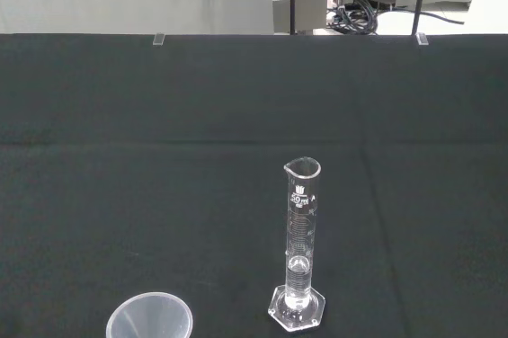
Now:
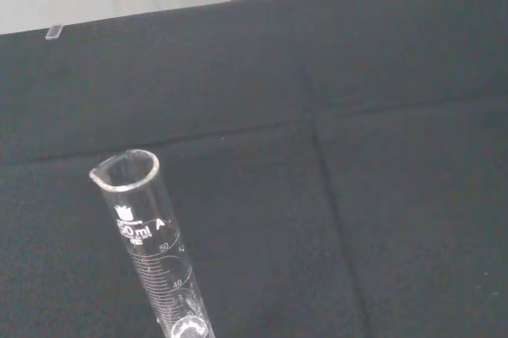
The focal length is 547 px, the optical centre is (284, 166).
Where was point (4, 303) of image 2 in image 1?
[153, 235]
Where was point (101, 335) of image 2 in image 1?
[222, 264]
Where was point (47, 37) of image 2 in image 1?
[153, 43]
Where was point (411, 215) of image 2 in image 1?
[429, 219]
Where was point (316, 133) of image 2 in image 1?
[366, 152]
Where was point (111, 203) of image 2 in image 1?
[293, 183]
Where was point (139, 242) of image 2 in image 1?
[301, 206]
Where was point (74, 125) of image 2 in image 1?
[186, 117]
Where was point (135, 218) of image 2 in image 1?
[304, 193]
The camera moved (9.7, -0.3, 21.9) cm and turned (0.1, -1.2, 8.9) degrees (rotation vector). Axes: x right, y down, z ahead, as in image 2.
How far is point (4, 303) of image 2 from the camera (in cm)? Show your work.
In image 1: (153, 235)
Lens distortion: small
Without the rotation = (153, 235) rotated by (-0.1, 1.2, -8.9) degrees = (177, 254)
Disparity in x = 177 - 4 = 173 px
Pixels from centre = 177 - 284 = -107 px
Depth = (focal length * move right - pixels from centre * move ahead) / disparity = (547 * 9.7 - (-107) * 21.9) / 173 = (5305.9 - (-2343.3)) / 173 = 7649.2 / 173 = 44.2 cm
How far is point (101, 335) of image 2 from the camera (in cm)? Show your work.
In image 1: (222, 264)
Lens distortion: small
Without the rotation = (222, 264) rotated by (-0.1, 1.2, -8.9) degrees = (249, 272)
Disparity in x = 249 - 101 = 148 px
Pixels from centre = 249 - 284 = -35 px
Depth = (focal length * move right - pixels from centre * move ahead) / disparity = (547 * 9.7 - (-35) * 21.9) / 148 = (5305.9 - (-766.5)) / 148 = 6072.4 / 148 = 41.0 cm
